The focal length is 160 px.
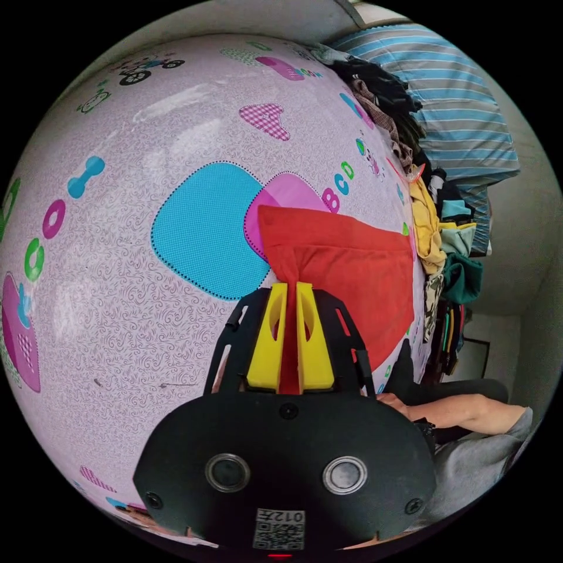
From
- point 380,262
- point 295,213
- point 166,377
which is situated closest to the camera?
point 166,377

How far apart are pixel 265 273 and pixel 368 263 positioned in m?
0.20

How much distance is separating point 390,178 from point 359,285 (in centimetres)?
43.4

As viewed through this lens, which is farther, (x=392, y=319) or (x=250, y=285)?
(x=392, y=319)

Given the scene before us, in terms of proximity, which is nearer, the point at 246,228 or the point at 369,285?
the point at 246,228

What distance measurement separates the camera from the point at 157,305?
11.1 cm

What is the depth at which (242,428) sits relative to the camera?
0.04 m

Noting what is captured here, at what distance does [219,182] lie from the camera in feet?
0.44

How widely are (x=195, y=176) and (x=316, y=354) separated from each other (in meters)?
0.17

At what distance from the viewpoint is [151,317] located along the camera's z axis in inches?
4.27

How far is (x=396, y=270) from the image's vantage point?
0.34 meters

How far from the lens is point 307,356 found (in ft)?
0.23

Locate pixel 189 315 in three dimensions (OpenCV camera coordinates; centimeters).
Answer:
(-8.1, 2.5, 12.7)

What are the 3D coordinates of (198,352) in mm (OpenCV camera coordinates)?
(-77, 60, 130)

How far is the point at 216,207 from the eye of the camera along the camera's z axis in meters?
0.14

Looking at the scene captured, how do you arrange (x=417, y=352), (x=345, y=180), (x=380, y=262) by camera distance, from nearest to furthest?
1. (x=345, y=180)
2. (x=380, y=262)
3. (x=417, y=352)

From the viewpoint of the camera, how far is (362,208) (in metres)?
0.27

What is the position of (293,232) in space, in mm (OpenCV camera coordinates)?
(10, -60, 180)

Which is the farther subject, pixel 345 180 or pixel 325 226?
pixel 345 180

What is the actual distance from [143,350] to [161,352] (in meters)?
0.02

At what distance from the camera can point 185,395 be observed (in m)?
0.12

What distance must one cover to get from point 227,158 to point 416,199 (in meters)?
0.84

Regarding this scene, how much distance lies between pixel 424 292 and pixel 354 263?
0.71 meters
